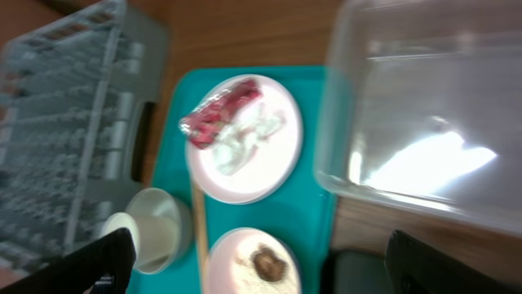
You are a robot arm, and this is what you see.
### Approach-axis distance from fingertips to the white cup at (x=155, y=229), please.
I'd say 20 centimetres.

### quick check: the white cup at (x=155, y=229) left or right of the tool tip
Left for the white cup at (x=155, y=229).

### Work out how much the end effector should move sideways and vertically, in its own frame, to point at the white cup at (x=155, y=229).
Move the gripper 14 centimetres to the left and 18 centimetres down.

